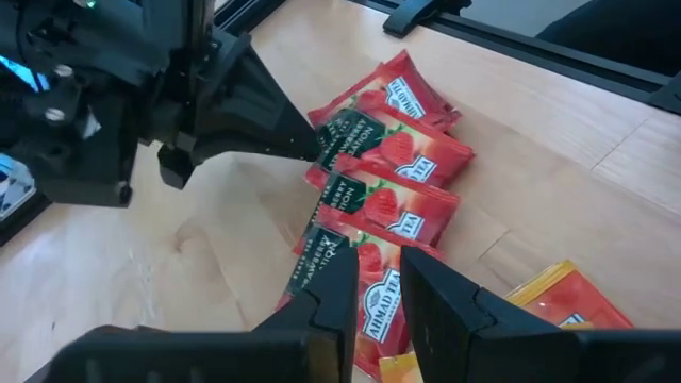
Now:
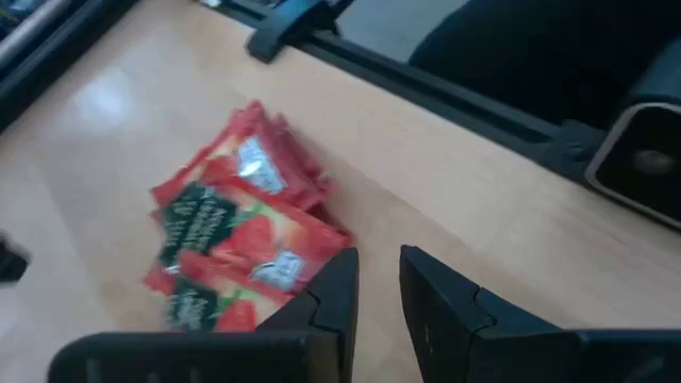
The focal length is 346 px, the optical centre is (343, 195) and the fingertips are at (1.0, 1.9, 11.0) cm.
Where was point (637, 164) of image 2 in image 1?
out of view
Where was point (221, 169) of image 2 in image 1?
[371, 100]
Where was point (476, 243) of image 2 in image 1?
[586, 161]
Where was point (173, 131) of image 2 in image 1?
[319, 86]
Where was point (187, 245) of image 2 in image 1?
[342, 151]
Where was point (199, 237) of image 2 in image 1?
[352, 146]
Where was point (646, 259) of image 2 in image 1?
out of view
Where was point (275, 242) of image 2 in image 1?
[414, 151]
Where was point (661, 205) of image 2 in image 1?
out of view
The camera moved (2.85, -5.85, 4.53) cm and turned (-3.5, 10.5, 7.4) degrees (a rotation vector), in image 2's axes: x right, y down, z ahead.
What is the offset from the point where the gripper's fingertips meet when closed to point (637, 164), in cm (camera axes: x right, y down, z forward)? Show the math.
Same point in image 1: out of view, so can't triangulate
Estimated depth: about 10.3 cm
Right of the camera = (x - centre x) * depth / focal length = (637 - 343) * 10.3 / 346 = 8.8 cm
Down from the camera = (y - centre y) * depth / focal length = (164 - 195) * 10.3 / 346 = -0.9 cm
Offset = (right, down, depth) - fingertips = (8.8, -0.9, 10.3) - (1.0, 1.9, 11.0) = (7.8, -2.8, -0.7) cm
Between the fingers? no
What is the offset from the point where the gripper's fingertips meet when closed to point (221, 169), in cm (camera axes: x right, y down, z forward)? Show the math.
Same point in image 1: (371, 100)
Lens distortion: small
Without the rotation = (371, 100) rotated by (3.5, -10.5, -7.4) degrees = (293, 78)
Parallax in y = 78 - 169 = -91 px
Pixels from centre = 78 - 195 = -117 px
Depth = (focal length * move down - pixels from centre * move ahead) / parallax = (346 * (-5.85) - (-117) * 4.53) / (-91) = (-2024.1 - (-530.01)) / (-91) = -1494.09 / (-91) = 16.4 cm
Right of the camera = (x - centre x) * depth / focal length = (221 - 343) * 16.4 / 346 = -5.8 cm
Down from the camera = (y - centre y) * depth / focal length = (169 - 195) * 16.4 / 346 = -1.2 cm
Offset = (right, down, depth) - fingertips = (-5.8, -1.2, 16.4) - (1.0, 1.9, 11.0) = (-6.8, -3.1, 5.4) cm
Between the fingers? no
